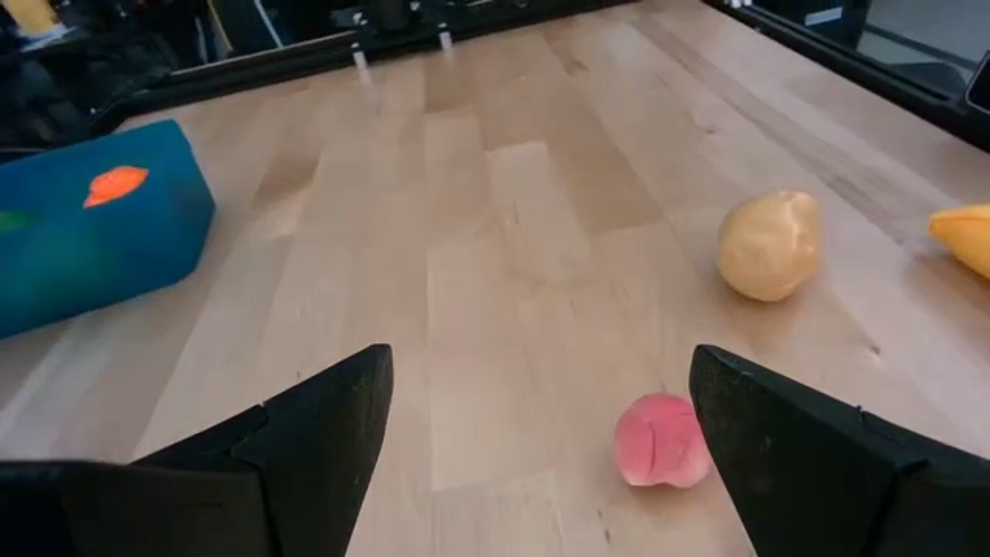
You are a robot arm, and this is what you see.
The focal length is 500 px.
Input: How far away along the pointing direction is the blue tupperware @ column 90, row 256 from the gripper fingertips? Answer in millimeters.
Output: around 187 millimetres
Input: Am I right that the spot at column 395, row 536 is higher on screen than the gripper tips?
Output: no
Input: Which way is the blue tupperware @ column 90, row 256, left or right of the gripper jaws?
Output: left
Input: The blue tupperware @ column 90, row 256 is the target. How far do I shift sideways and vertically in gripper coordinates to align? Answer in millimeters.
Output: left 256 millimetres, then down 30 millimetres
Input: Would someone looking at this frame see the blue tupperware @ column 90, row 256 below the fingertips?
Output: no
